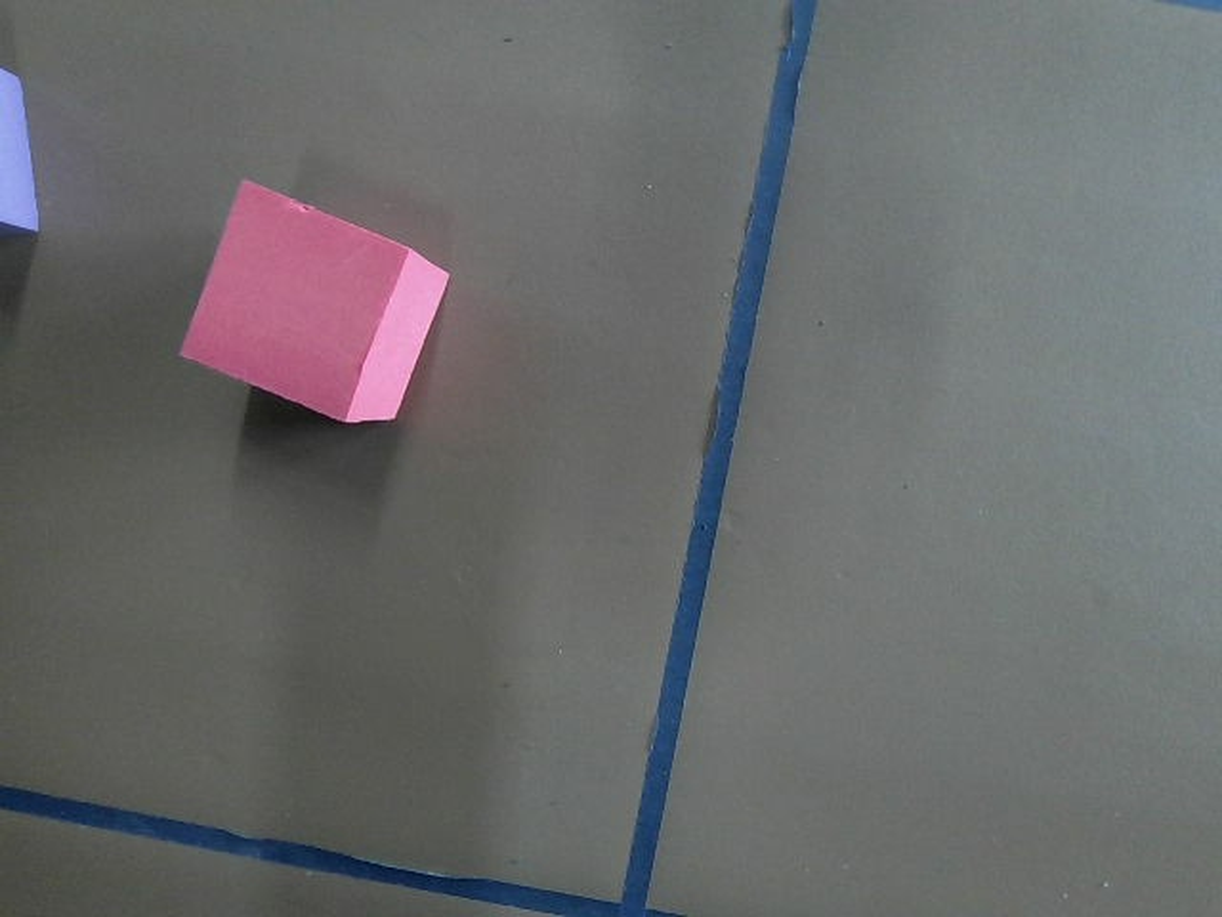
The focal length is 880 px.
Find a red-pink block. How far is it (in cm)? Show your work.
Pixel: (316, 310)
Opposite edges: (213, 267), (418, 351)
Apparent size = √((418 − 213)² + (351 − 267)²) = 222 px
Actual size ≈ 7.5 cm
Depth = focal length × actual size ÷ apparent size = 880 × 7.5 ÷ 222 = 29.7 cm
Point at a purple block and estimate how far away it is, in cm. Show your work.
Pixel: (20, 209)
Opposite edges: (19, 81), (19, 230)
Apparent size = 230 − 81 = 149 px
Actual size ≈ 6.1 cm
Depth = focal length × actual size ÷ apparent size = 880 × 6.1 ÷ 149 = 36.0 cm
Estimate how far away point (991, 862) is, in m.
0.357
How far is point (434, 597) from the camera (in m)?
0.355
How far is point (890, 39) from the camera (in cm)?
33.5
